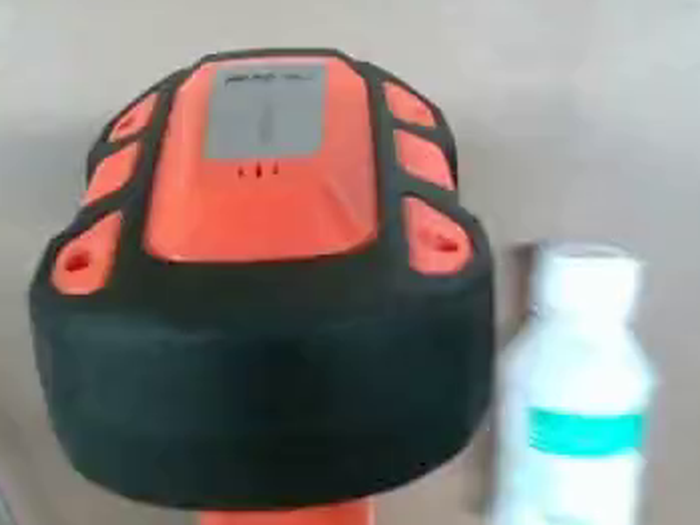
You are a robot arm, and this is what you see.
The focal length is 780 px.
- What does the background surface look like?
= A plain, pale greyish-beige surface
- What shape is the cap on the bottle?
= The cap is a short cylinder with a round, flat top.
- Is the spot at pixel [1, 279] or is the white bottle at [570, 411] the farther one from the camera?
= spot at pixel [1, 279]
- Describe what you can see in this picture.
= A chunky black and orange device with a grey label panel fills much of the view. To its right stands a blurry white bottle with a green band. Both are seen against a plain, pale background.
